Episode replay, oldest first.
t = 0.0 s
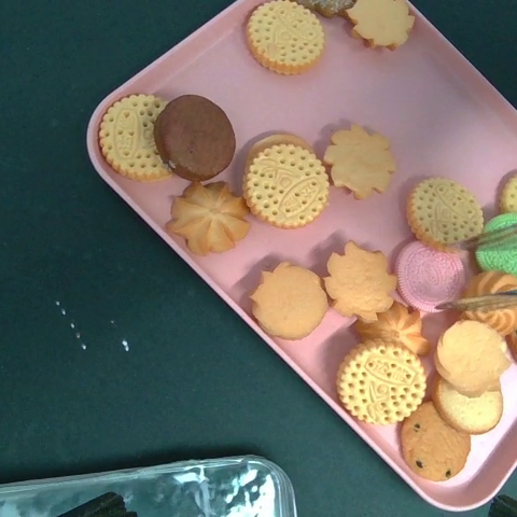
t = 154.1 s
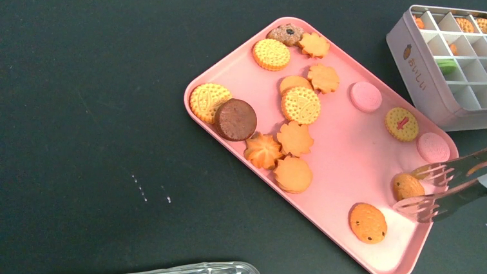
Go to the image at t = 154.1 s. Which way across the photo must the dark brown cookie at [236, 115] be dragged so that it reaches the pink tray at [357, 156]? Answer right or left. Right
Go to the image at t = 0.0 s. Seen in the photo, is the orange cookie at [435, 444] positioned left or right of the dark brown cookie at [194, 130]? Right
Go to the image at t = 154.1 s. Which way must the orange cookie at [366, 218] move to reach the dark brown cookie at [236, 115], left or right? Left
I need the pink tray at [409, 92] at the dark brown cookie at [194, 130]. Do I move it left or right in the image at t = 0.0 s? Left
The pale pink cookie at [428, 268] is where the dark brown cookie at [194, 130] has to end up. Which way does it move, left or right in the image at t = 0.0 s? Right
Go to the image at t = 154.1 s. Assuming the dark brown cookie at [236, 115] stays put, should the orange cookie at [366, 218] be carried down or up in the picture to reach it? Up
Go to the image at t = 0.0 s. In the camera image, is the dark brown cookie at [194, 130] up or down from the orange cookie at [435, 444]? Up
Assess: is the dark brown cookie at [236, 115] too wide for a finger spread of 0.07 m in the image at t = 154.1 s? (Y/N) N
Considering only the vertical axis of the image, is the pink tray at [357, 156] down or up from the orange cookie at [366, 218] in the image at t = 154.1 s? Up
